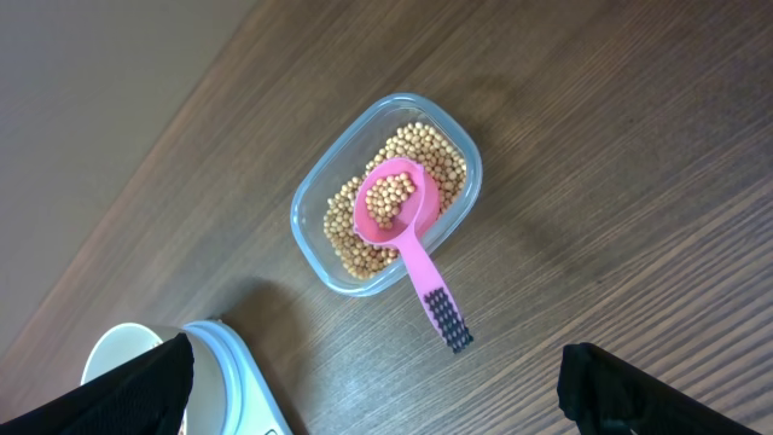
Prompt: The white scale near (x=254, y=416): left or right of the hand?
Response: left

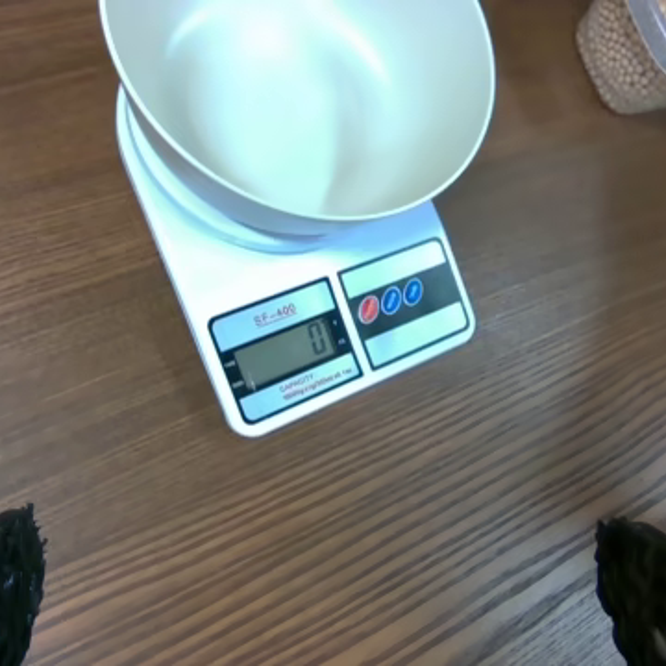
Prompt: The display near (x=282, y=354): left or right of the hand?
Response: left

